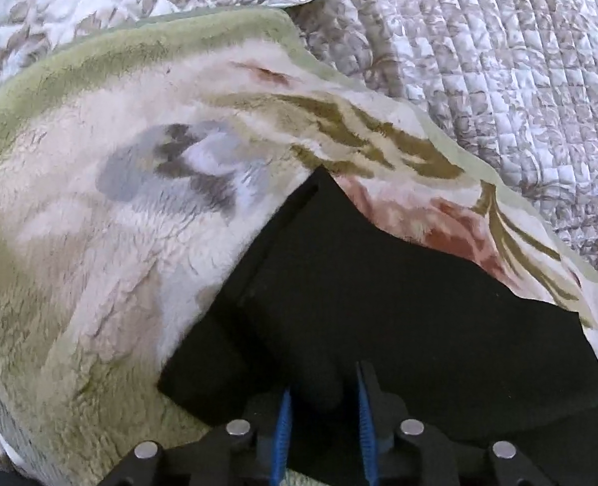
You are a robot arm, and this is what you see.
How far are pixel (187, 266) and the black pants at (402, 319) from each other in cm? 10.7cm
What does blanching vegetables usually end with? A plunge into ice water
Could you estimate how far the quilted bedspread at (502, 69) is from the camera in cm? 33.9cm
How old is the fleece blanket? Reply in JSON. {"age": null, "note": "can't tell from the photo"}
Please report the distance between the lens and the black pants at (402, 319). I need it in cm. 14.8cm
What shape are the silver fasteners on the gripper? Round
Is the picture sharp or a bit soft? A bit soft
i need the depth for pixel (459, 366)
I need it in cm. 14.2cm
